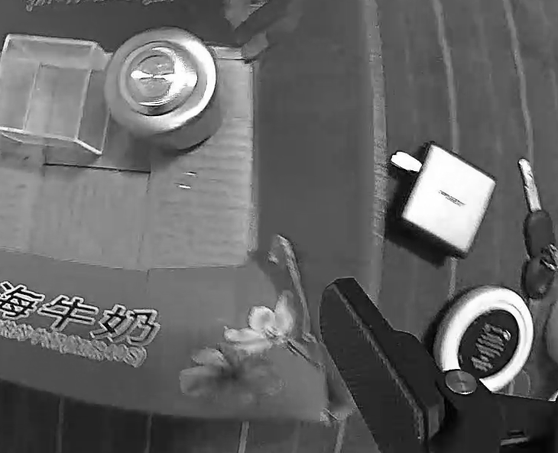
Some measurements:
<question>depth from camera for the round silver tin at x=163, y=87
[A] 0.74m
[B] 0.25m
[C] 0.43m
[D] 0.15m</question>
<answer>B</answer>
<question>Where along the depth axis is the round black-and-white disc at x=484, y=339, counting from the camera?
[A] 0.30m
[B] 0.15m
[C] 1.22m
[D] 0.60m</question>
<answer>A</answer>
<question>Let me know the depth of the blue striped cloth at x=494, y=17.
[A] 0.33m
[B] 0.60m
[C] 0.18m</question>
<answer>A</answer>
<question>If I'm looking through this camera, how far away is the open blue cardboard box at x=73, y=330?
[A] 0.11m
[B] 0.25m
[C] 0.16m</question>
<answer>B</answer>
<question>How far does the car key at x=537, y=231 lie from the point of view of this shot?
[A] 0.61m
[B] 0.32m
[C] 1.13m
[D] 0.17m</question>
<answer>B</answer>
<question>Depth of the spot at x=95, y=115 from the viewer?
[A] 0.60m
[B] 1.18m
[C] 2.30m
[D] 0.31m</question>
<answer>D</answer>
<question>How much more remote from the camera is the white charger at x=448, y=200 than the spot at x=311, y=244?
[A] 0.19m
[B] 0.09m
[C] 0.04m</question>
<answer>C</answer>
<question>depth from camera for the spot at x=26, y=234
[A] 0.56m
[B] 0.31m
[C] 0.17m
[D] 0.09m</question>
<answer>B</answer>
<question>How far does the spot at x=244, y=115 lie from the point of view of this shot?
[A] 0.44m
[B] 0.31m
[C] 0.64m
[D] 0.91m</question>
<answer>B</answer>
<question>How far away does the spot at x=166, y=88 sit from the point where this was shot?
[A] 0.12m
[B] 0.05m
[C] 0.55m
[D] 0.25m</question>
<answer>D</answer>
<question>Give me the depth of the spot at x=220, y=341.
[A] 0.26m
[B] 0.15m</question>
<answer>A</answer>
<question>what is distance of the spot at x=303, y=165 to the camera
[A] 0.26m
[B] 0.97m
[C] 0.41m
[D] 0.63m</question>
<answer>A</answer>
